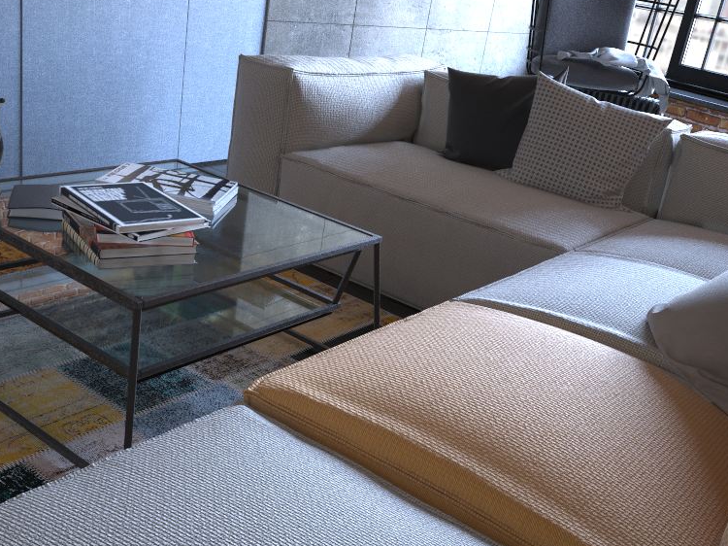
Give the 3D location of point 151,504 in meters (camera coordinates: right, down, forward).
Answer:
(-0.27, 0.29, 1.07)

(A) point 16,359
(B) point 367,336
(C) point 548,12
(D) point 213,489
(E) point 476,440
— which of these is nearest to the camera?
(D) point 213,489

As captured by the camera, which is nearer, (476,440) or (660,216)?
(476,440)

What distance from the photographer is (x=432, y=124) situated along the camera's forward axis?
11.3 feet

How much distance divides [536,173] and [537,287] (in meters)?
1.00

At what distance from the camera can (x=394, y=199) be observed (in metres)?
2.79

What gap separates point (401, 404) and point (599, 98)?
4799mm

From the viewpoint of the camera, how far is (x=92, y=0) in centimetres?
337

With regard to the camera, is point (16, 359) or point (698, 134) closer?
point (16, 359)

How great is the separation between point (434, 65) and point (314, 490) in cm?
283

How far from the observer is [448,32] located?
5432 mm

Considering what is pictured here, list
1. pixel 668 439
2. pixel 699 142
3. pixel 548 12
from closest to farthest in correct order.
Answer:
pixel 668 439
pixel 699 142
pixel 548 12

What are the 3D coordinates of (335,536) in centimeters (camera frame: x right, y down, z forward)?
(-4, 33, 105)

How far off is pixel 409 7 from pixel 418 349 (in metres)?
3.80

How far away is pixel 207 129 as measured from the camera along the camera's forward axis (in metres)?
4.07

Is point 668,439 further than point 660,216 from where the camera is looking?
No

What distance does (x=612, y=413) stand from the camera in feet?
4.70

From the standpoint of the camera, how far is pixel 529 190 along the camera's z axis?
2.90m

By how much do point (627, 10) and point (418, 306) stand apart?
2.52m

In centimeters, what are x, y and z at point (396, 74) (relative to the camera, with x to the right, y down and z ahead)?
(13, -78, 345)

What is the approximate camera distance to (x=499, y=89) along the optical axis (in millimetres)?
3125

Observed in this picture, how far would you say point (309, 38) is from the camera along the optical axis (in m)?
4.42

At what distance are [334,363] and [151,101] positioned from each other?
2550 millimetres
